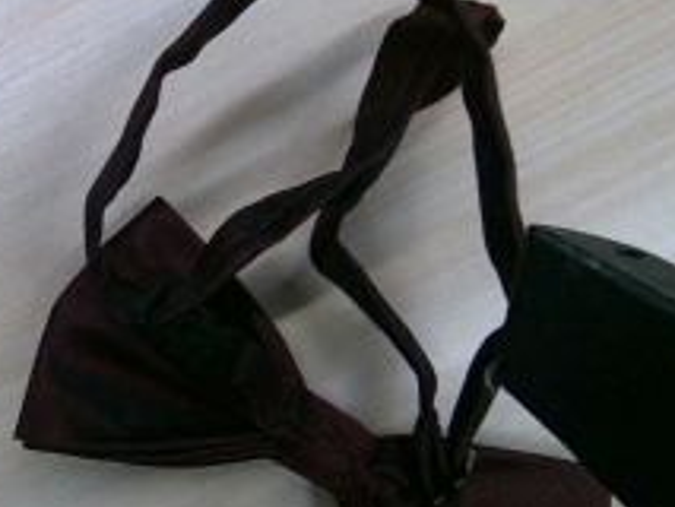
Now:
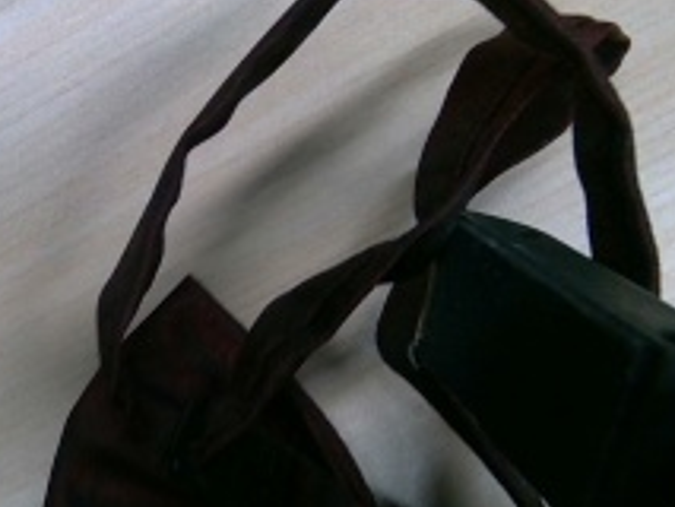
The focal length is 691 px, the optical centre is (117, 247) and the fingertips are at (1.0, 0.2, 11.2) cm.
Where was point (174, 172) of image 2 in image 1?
[150, 91]
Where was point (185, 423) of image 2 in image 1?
[150, 301]
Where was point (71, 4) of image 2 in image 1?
out of view
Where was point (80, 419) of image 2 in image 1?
[65, 307]
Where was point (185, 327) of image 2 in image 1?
[155, 236]
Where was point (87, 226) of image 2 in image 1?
[76, 160]
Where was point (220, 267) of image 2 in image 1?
[185, 196]
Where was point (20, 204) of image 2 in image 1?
[21, 142]
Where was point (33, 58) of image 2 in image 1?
[34, 26]
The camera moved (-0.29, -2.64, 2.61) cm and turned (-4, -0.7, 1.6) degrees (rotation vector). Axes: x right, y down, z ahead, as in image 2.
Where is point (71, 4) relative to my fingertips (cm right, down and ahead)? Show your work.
Match in image 1: out of view, so can't triangulate
Depth by eye ≈ 13.0 cm
Right of the camera = (x − centre x) × depth ÷ focal length = (71 − 117) × 13.0 ÷ 691 = -0.9 cm
Down from the camera = (y − centre y) × depth ÷ focal length = (4 − 247) × 13.0 ÷ 691 = -4.6 cm
From the fingertips = (right, down, depth) − fingertips = (-0.9, -4.6, 13.0) − (1.0, 0.2, 11.2) = (-1.9, -4.8, 1.8) cm
Would closing now pinch that exact spot? no
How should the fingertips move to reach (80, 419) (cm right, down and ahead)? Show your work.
Match in image 1: (65, 307)
Lens distortion: small
Corrected for the turn = (65, 307) rotated by (4, 0.7, -1.6) degrees = (75, 260)
Disparity in y = 260 − 419 = -159 px
Pixels from centre = 260 − 247 = 13 px
Depth = (focal length × move down − pixels from centre × move ahead) ÷ disparity = (691 × (-2.64) − 13 × 2.61) ÷ (-159) = (-1824.24 − 33.93) ÷ (-159) = -1858.17 ÷ (-159) = 11.7 cm
Right of the camera = (x − centre x) × depth ÷ focal length = (80 − 117) × 11.7 ÷ 691 = -0.6 cm
Down from the camera = (y − centre y) × depth ÷ focal length = (419 − 247) × 11.7 ÷ 691 = 2.9 cm
From the fingertips = (right, down, depth) − fingertips = (-0.6, 2.9, 11.7) − (1.0, 0.2, 11.2) = (-1.6, 2.7, 0.5) cm
Would closing now pinch that exact spot? no
